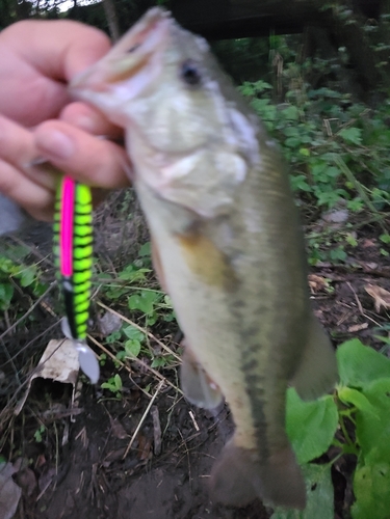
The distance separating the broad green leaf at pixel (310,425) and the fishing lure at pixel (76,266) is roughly 29.6 centimeters.
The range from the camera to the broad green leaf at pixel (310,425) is 59.6 centimeters.
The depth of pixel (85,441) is 80.1 centimeters.
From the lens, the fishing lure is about 39.4 centimeters away.
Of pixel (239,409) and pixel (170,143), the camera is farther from pixel (239,409).
